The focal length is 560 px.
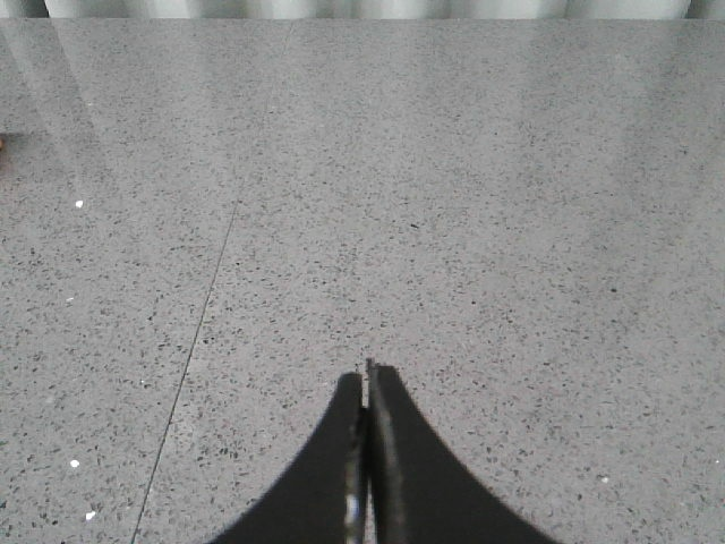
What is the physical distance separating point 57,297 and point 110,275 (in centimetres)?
3.1

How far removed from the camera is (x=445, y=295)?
32.7 centimetres

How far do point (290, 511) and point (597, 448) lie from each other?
9.09 inches

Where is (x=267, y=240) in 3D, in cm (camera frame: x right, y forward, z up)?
(-5.9, 36.3, 1.2)

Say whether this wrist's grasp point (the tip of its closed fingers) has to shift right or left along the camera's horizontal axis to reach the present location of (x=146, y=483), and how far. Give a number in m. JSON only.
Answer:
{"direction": "left", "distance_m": 0.096}

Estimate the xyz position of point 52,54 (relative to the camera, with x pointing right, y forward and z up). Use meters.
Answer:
(-0.311, 0.572, 0.207)

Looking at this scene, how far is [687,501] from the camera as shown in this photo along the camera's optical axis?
0.240 m

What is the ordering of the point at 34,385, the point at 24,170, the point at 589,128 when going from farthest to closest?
the point at 589,128, the point at 24,170, the point at 34,385

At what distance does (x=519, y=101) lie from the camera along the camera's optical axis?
495 millimetres

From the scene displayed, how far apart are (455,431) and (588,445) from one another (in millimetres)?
60

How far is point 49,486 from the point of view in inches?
9.69

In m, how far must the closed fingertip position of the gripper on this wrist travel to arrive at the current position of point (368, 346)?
0.185

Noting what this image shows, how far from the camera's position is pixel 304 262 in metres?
0.348

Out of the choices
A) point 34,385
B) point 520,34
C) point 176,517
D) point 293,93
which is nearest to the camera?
point 176,517

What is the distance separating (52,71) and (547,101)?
467mm

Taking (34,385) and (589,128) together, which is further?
(589,128)

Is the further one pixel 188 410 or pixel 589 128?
pixel 589 128

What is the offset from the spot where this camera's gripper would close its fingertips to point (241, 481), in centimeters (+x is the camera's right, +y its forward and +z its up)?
(-5.5, 13.1, -6.6)

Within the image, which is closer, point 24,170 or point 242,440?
point 242,440

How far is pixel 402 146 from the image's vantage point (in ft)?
1.457

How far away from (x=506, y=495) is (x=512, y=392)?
5.3 cm

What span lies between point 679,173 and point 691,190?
0.021 meters

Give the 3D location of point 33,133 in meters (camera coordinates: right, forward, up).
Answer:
(-0.267, 0.462, 0.103)

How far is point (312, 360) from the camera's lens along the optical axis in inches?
11.57

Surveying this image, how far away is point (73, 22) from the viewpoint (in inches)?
24.99

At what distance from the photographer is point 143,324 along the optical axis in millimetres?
313

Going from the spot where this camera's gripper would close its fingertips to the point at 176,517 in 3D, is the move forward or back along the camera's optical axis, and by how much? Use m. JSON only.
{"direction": "forward", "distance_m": 0.120}
